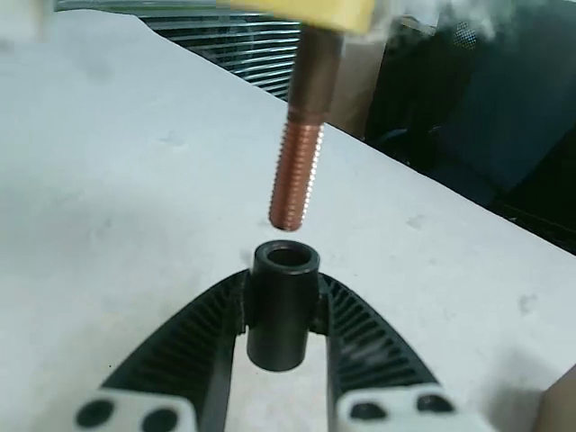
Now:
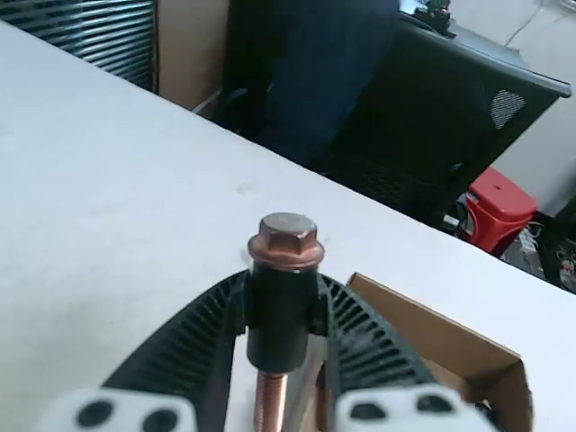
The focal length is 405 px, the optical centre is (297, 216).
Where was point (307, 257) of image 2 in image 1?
moved
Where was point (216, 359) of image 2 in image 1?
on the gripper
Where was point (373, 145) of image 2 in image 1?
[558, 195]
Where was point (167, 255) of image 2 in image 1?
hidden
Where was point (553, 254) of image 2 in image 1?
out of view
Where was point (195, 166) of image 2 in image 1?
[359, 194]
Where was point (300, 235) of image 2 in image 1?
moved
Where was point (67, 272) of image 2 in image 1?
hidden
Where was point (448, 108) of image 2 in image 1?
out of view
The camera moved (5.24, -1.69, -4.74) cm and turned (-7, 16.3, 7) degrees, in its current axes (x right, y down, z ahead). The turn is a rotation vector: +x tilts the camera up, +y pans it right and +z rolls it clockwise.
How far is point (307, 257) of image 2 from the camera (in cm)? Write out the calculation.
In image 1: it moved, so can't triangulate
Depth by eye ≈ 11.6 cm
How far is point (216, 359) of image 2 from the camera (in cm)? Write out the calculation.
In image 1: it moves with the camera, so can't triangulate
Depth by eye ≈ 9.2 cm
